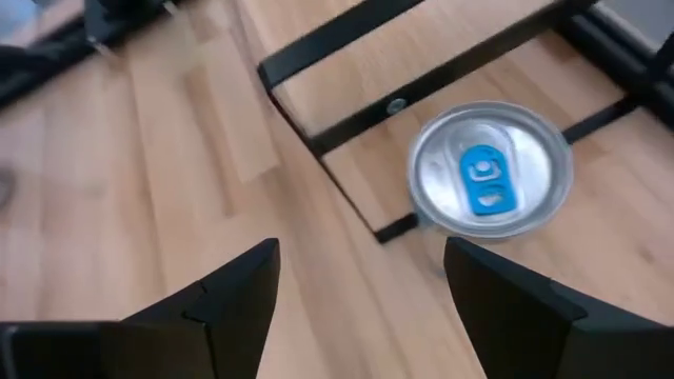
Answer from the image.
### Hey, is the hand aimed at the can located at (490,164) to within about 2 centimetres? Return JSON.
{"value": false}

